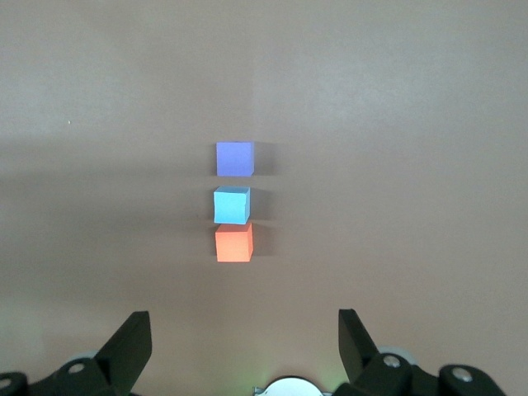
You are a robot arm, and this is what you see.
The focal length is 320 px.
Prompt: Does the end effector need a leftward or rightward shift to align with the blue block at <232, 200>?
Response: left

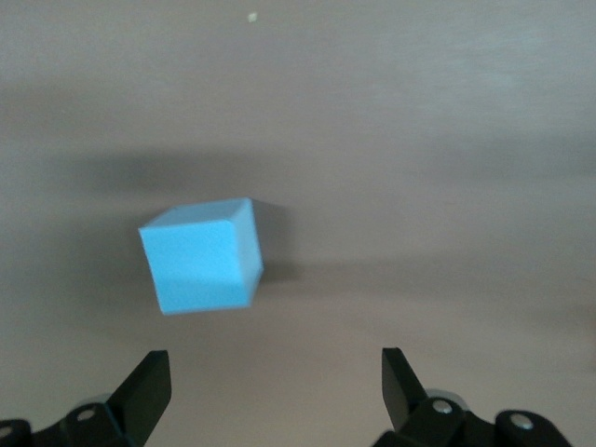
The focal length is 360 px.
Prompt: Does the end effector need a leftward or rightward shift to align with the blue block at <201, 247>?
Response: left

